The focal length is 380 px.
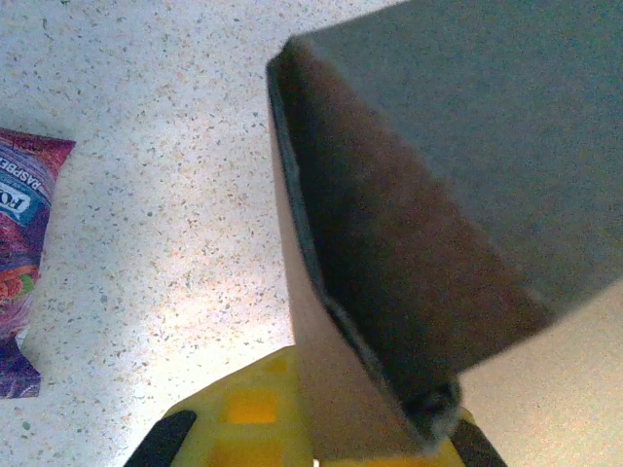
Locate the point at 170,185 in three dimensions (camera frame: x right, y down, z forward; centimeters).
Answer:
(-9.9, -3.3, 26.5)

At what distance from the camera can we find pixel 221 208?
286 millimetres

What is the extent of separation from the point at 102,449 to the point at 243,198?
197 millimetres

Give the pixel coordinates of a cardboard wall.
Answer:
[341, 390]

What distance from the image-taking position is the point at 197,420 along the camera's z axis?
60 millimetres

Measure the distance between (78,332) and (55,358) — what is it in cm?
1.9

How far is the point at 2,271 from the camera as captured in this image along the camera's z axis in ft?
0.641

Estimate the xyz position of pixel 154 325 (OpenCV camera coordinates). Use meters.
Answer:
(-0.110, 0.065, 0.265)

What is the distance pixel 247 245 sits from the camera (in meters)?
0.298

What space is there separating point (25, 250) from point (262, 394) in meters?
0.199

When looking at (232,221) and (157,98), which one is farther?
(232,221)

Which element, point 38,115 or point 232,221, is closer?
point 38,115

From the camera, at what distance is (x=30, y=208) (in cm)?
20.3

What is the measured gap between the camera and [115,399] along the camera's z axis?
25.4 cm

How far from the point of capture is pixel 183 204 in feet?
0.889

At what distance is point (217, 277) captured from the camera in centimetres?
28.7

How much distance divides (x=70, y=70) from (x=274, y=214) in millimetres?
165

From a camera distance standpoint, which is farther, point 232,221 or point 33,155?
point 232,221
